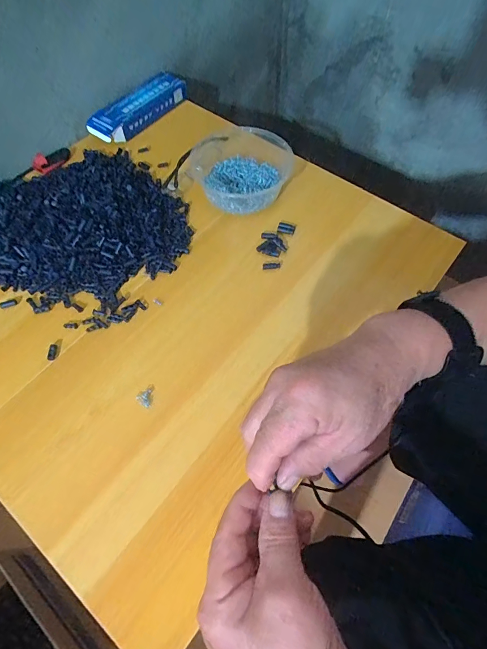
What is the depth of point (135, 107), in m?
0.60
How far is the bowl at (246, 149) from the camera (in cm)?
54.8
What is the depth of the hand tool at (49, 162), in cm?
56.5
